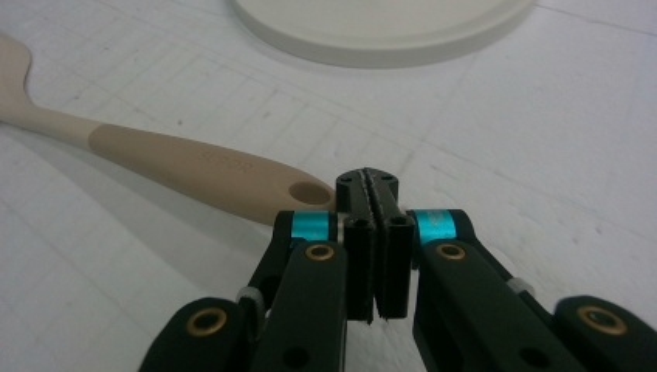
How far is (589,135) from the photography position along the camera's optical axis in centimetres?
15.0

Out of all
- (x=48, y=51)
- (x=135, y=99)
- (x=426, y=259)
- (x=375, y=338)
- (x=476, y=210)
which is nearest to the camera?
(x=426, y=259)

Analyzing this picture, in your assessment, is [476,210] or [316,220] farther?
[476,210]

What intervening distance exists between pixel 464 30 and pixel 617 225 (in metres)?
0.115

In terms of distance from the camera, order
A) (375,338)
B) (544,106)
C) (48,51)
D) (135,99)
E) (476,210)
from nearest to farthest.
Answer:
(375,338), (476,210), (544,106), (135,99), (48,51)

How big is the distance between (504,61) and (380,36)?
0.067 metres

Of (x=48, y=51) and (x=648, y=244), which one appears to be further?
(x=48, y=51)

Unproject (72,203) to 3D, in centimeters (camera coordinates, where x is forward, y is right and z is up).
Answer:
(15.0, -11.5, -0.8)

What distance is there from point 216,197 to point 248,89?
2.77 inches

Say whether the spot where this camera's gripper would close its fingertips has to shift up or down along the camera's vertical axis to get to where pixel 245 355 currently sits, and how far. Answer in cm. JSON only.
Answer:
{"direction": "down", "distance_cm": 2.1}

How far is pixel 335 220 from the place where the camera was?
0.085m

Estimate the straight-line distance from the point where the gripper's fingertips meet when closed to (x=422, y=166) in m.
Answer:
0.050

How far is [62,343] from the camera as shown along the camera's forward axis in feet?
0.394

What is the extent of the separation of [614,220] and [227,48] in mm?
207

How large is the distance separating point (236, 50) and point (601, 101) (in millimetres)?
192

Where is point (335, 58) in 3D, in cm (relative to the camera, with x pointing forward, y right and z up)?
(18.1, 0.4, 6.8)

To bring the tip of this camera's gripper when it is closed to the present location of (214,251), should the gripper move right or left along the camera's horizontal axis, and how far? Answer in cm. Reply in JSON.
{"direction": "left", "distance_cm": 5.4}

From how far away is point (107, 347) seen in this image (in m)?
0.118

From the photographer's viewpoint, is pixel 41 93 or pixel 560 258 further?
pixel 41 93

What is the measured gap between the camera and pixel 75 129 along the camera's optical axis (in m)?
0.167

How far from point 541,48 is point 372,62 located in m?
0.092

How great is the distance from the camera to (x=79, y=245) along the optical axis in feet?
0.457

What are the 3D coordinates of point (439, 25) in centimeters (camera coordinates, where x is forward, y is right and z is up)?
(17.8, 5.9, 8.5)

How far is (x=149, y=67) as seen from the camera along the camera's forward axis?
0.194 metres

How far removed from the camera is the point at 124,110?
178 millimetres

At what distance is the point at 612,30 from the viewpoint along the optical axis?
0.183m

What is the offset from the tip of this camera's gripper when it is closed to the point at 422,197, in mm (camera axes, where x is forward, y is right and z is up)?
(27, 30, 1)
